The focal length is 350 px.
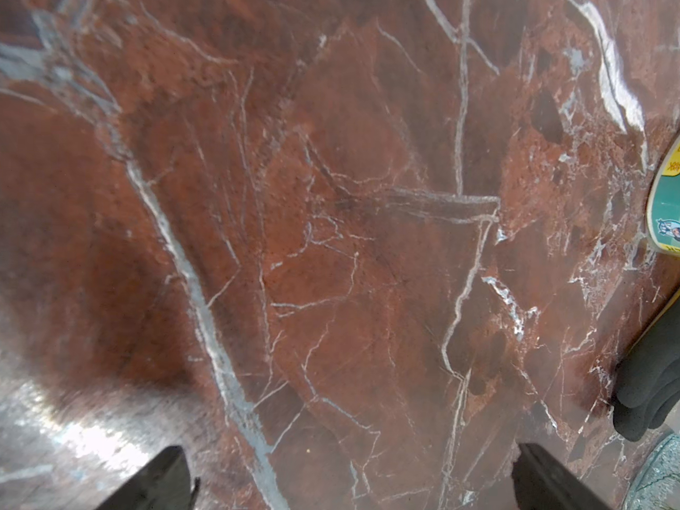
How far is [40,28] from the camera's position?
0.250ft

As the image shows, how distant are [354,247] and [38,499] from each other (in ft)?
0.37

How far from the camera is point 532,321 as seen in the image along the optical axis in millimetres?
192

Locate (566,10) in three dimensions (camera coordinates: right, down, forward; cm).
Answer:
(9.1, -9.2, 14.1)

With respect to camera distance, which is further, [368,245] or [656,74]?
[656,74]

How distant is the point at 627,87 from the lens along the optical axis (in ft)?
0.57

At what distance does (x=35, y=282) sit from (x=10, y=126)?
33mm

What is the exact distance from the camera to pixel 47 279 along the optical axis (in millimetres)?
88

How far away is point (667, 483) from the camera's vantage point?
1.192 ft

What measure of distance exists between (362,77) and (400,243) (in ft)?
0.18

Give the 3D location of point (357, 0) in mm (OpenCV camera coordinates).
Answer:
(5, -69, 103)

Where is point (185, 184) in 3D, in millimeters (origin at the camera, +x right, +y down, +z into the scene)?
(-41, -17, 96)

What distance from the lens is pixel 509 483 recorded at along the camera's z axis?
0.762 feet

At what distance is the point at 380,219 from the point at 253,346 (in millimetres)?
60

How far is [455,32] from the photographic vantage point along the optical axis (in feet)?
0.40

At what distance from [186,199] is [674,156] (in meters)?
0.27

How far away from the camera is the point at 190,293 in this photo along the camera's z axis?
0.341 ft

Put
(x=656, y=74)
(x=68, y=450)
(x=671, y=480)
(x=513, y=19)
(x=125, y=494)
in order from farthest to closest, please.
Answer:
(x=671, y=480), (x=656, y=74), (x=513, y=19), (x=68, y=450), (x=125, y=494)

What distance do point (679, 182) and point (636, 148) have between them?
36 mm

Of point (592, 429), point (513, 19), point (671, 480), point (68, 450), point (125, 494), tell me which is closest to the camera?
point (125, 494)

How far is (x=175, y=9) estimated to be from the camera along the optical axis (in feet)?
0.28

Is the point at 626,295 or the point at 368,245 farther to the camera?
the point at 626,295

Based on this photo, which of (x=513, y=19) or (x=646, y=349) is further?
(x=646, y=349)
